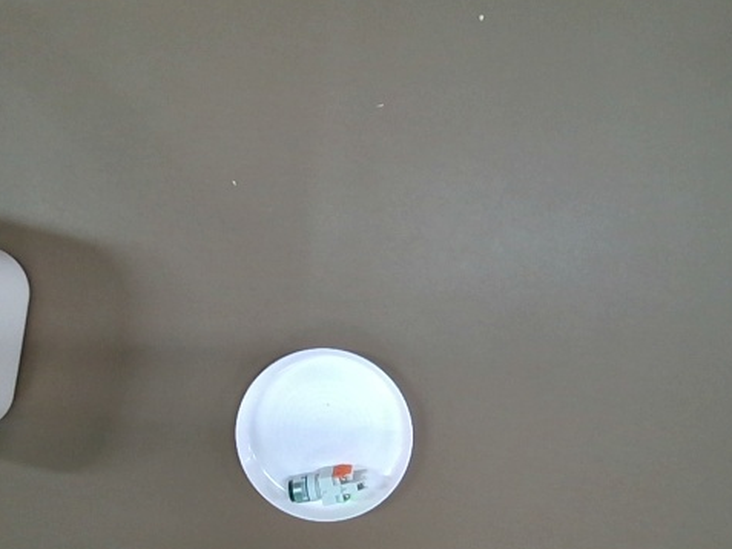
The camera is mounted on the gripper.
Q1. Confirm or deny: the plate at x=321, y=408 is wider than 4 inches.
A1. Yes

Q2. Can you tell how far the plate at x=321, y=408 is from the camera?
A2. Its depth is about 63.2 centimetres.

